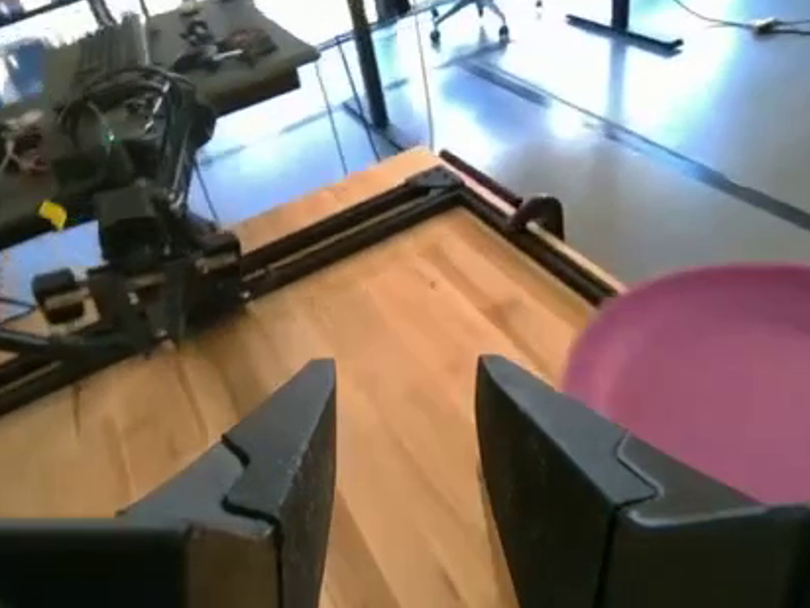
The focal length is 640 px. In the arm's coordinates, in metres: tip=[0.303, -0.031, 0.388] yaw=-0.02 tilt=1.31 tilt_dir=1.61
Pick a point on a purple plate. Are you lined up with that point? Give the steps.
Purple plate: pixel (773, 368)
Going straight down, the gripper lands: below the picture
Gap right in the picture ≈ 0.166 m
Gap up in the picture ≈ 0.153 m
Picture right, in the arm's axes = (cos(yaw), sin(yaw)) = (cos(-0.02), sin(-0.02)) = (1.000, -0.020)
Picture up, in the arm's axes = (-sin(yaw), cos(yaw)) = (0.020, 1.000)
Move = gap right * picture right + gap up * picture up = 0.166 * (1.000, -0.020) + 0.153 * (0.020, 1.000) = (0.169, 0.150) m
Goal = tip + move = (0.303, -0.031) + (0.169, 0.150) = (0.472, 0.119) m
Distance to move = sqrt(0.169^2 + 0.150^2) = 0.226 m
Lined up (within 0.02 m)? 0.226 >= 0.02, so no
